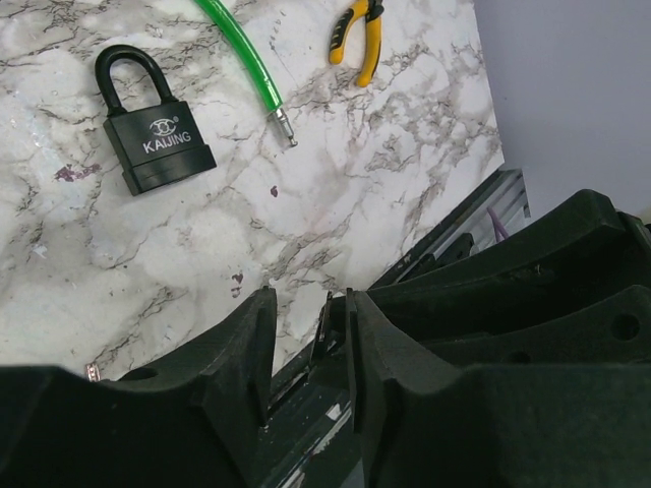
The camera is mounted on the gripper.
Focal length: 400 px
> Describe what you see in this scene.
Several items lie on a pale marble-patterned surface, including a dark padlock, a green tube-like object with a metal tip and a tool with yellow and black handles. Dark gripper parts fill much of the lower part of the view. A plain greyish area is in the upper right corner.
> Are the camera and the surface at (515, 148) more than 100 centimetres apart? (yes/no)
No
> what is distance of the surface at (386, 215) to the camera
45 centimetres
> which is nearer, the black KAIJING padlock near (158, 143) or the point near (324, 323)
The point near (324, 323)
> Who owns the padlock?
Can't tell from the photo.
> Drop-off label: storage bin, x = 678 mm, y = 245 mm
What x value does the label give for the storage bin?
The label gives an x value of 678 mm.
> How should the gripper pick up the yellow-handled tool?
Grip it gently by its handles.
